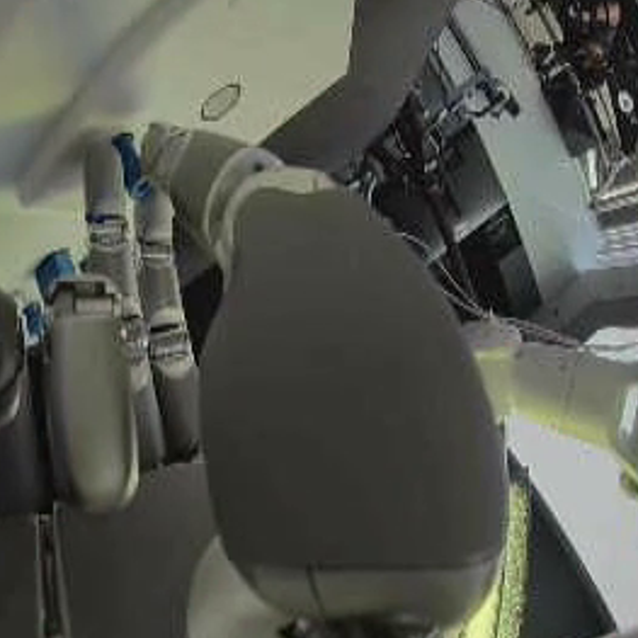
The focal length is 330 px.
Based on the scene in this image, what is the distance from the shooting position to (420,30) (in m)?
0.246

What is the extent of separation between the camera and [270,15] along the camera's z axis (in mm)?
109

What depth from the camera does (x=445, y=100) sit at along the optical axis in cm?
125.6

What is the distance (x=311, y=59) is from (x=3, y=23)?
169 mm

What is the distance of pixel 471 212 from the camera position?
4.546 ft

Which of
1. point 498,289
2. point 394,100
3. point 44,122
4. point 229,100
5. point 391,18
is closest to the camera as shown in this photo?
point 44,122

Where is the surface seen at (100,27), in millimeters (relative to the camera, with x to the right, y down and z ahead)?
(-56, -64, 59)

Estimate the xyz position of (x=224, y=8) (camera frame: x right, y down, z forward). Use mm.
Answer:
(-26, -83, 85)

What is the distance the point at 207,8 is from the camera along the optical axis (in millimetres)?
79

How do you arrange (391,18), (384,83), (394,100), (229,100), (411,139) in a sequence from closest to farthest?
1. (229,100)
2. (391,18)
3. (384,83)
4. (394,100)
5. (411,139)

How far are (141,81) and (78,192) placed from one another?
5.9cm

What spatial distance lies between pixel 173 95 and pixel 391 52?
0.224 meters

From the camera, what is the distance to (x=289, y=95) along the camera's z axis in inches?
7.57

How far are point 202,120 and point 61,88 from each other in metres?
0.077

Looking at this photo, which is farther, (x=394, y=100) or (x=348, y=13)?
(x=394, y=100)

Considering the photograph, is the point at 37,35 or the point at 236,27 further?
the point at 236,27

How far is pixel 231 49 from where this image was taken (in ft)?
0.354

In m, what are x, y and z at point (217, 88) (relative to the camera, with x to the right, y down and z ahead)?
(-0.041, -0.081, 0.123)

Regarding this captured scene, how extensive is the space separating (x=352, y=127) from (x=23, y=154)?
0.398 meters

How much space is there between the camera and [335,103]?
278 millimetres

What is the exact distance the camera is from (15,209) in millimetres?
87

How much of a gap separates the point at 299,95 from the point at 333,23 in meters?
0.060

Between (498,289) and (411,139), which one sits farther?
(498,289)
